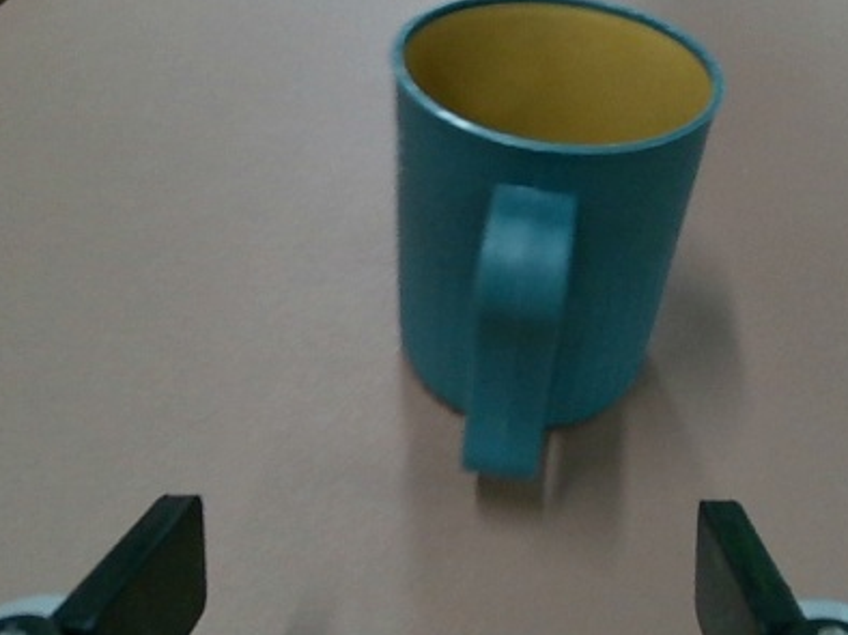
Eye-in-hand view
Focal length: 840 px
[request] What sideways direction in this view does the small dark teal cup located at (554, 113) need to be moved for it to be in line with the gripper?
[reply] left
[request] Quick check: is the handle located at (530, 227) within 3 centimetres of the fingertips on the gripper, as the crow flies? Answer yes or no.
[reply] no
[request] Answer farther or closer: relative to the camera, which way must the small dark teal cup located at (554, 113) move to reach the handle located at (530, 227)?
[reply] closer
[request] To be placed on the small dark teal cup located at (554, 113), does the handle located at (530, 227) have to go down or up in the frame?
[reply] up
